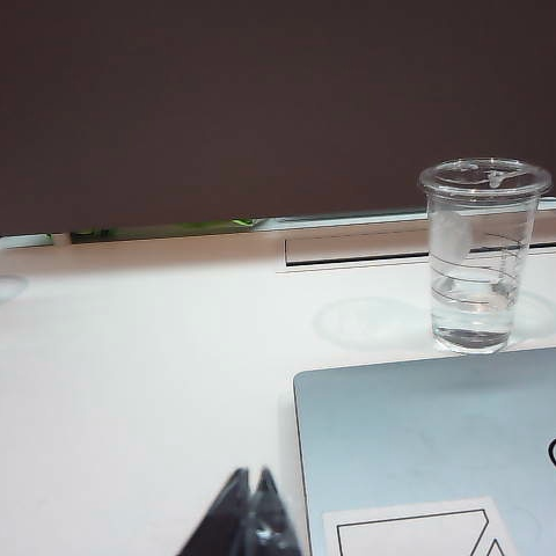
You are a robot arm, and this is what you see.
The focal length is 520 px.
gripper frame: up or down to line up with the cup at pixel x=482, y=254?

Shift down.

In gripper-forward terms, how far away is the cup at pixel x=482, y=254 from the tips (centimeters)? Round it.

29 centimeters forward.

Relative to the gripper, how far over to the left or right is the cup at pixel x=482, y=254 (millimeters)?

I'd say 140 millimeters right.

